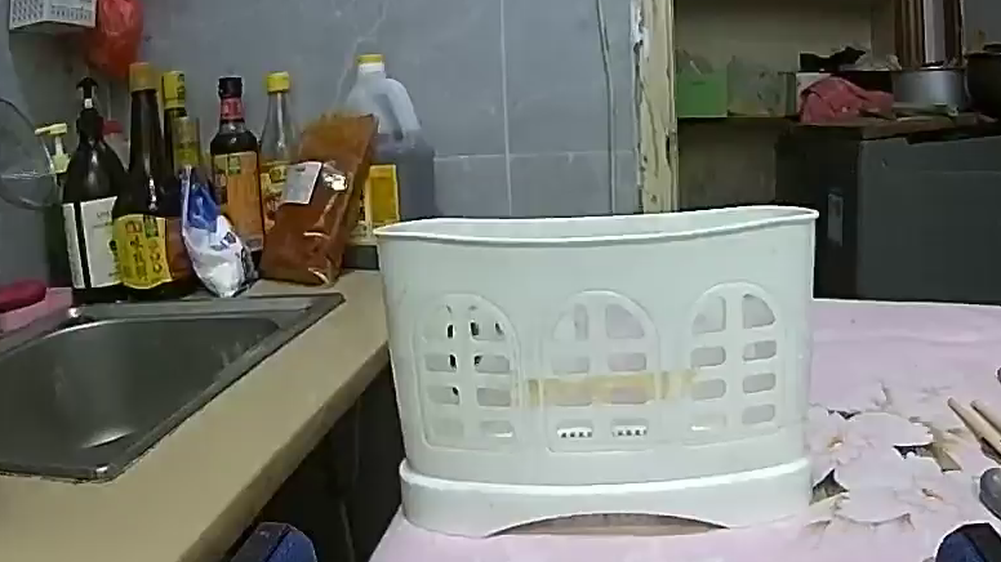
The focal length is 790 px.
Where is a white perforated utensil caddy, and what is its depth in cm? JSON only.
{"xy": [573, 364], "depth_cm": 30.9}
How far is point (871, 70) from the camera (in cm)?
207.9
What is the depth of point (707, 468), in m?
0.322
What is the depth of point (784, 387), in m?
0.326
